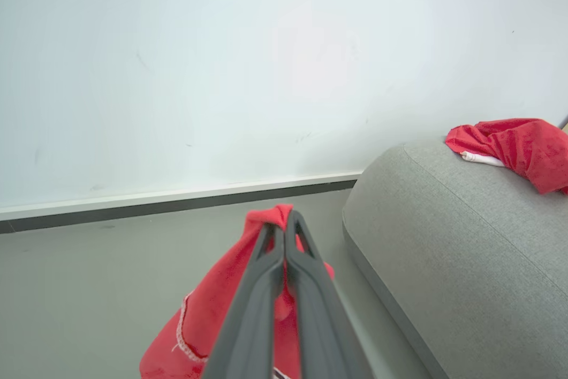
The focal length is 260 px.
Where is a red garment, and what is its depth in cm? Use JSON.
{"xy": [528, 143], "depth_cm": 40.7}
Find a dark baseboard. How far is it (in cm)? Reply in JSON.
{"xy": [228, 198], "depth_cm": 74.5}
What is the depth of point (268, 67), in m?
0.542
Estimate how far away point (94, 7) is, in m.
0.380
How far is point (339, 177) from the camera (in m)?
0.861
